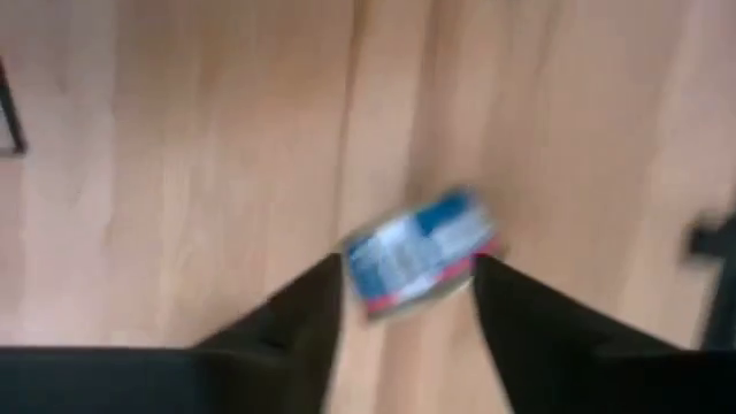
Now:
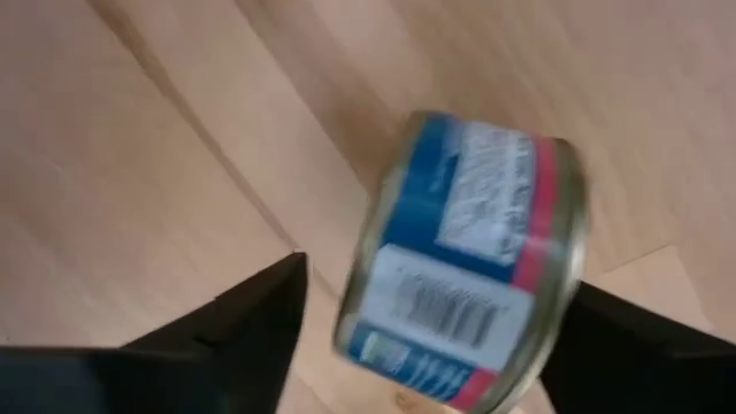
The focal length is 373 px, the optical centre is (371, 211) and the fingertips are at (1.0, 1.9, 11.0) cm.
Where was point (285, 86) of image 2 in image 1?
[404, 136]
